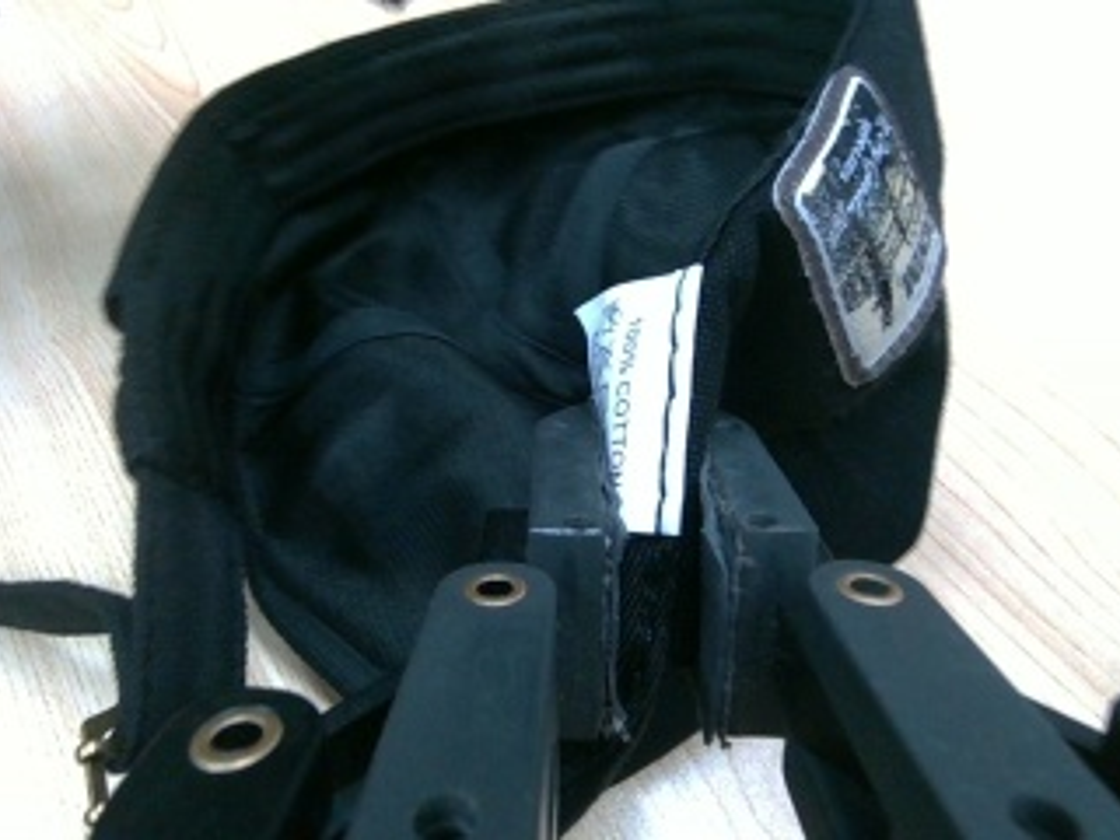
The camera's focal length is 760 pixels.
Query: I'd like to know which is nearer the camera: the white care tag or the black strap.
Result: That would be the white care tag.
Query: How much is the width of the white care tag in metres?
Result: That'd be about 0.012 m.
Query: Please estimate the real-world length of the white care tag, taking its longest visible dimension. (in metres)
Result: I'd guess 0.031 m.
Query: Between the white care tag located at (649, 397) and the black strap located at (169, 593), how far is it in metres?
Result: Somewhere around 0.103 m.
